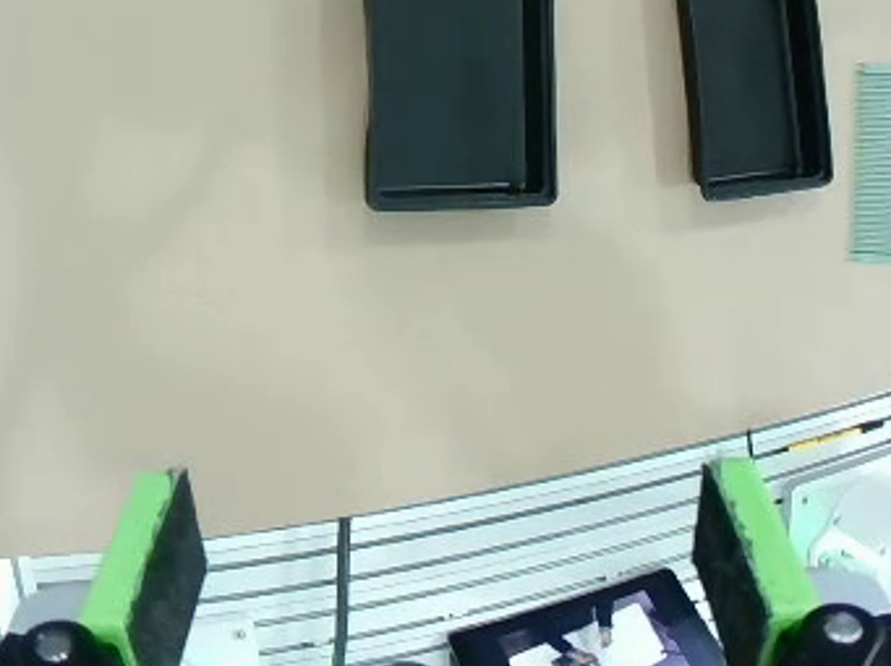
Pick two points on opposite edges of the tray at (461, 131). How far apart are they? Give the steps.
Real size ≈ 12.9 cm
Edges: (370, 69), (553, 67)
Apparent size = √((553 - 370)² + (69 - 67)²) = 183 px
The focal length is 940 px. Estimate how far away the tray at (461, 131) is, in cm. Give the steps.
Depth = focal length × real size / apparent size = 940 × 12.9 / 183 = 66.3 cm
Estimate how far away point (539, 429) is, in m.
0.69
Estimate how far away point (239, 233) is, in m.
0.61
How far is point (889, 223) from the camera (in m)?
0.51
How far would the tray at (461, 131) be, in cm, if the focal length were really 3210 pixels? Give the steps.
Depth = focal length × real size / apparent size = 3210 × 12.9 / 183 = 226.3 cm
